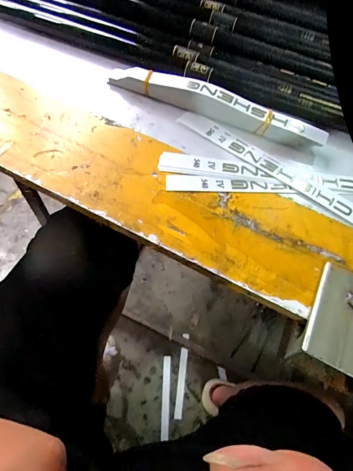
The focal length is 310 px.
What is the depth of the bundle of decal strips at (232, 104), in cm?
34.1
